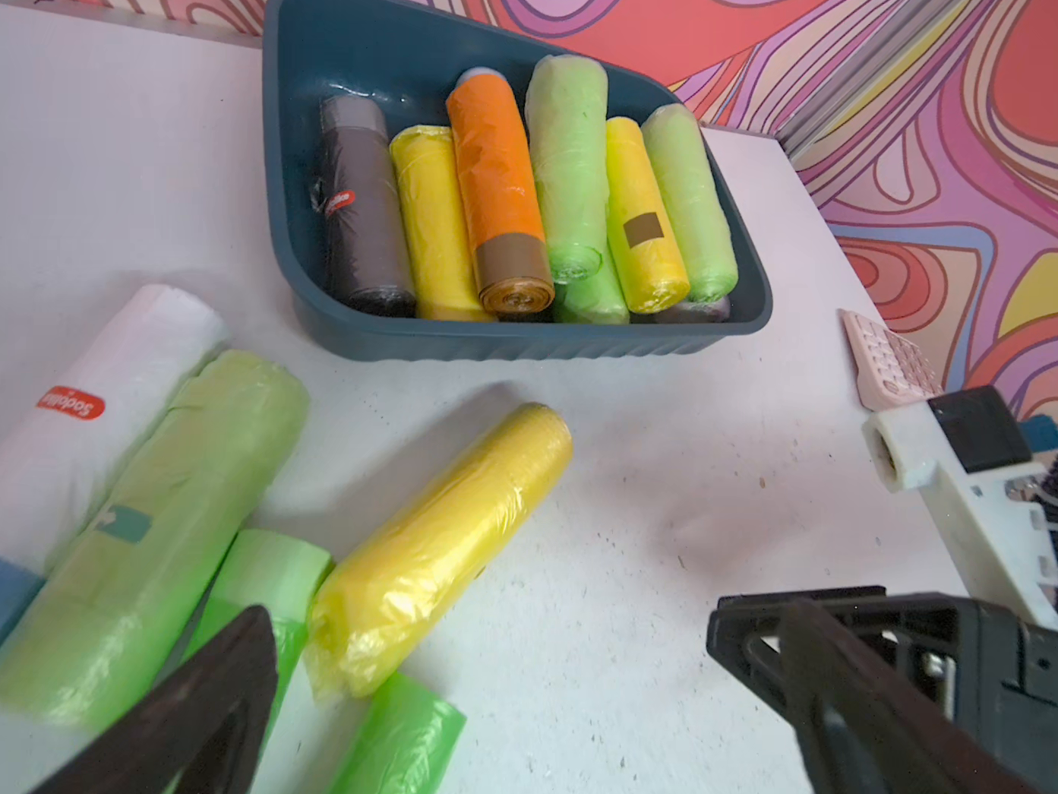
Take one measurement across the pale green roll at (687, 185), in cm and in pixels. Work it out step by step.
Actual size: about 15.4 cm
Opposite edges: (665, 106), (718, 298)
Size in the image = sqrt((718 - 665)^2 + (298 - 106)^2) = 199 px
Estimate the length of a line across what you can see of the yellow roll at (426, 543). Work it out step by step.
Actual size: about 4.5 cm
Opposite edges: (394, 516), (469, 581)
Size in the image = sqrt((469 - 394)^2 + (581 - 516)^2) = 99 px
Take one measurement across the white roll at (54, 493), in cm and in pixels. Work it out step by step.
Actual size: about 4.2 cm
Opposite edges: (0, 445), (86, 521)
Size in the image = sqrt((86 - 0)^2 + (521 - 445)^2) = 115 px
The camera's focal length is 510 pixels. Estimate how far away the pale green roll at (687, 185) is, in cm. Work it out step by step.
Distance from the camera = focal length * actual size / size in the image = 510 * 15.4 / 199 = 39.5 cm
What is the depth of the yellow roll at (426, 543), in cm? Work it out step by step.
Distance from the camera = focal length * actual size / size in the image = 510 * 4.5 / 99 = 23.2 cm
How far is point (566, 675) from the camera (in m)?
0.28
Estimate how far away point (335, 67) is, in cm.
36.9
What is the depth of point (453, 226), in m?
0.32
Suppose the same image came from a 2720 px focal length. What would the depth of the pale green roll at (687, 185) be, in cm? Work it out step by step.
Distance from the camera = focal length * actual size / size in the image = 2720 * 15.4 / 199 = 210.5 cm
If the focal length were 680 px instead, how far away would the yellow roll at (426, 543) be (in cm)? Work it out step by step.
Distance from the camera = focal length * actual size / size in the image = 680 * 4.5 / 99 = 30.9 cm
